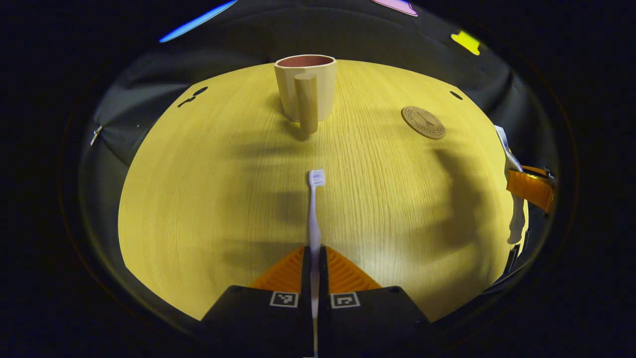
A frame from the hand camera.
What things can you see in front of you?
A mug, a toothbrush, a round coaster and a table
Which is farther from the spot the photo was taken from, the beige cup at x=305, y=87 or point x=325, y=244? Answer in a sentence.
The more distant is point x=325, y=244.
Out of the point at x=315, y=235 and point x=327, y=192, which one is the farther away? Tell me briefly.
Point x=327, y=192, I'd say.
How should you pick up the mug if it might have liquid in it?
Grip it firmly by the handle and keep it upright.
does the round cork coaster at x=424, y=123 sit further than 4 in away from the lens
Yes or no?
yes
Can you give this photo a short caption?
Gripper holding a toothbrush over a table
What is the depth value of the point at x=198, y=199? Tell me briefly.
Roughly 6.3 in.
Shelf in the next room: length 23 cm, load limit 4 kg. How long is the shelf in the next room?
The shelf in the next room is 23 cm long.
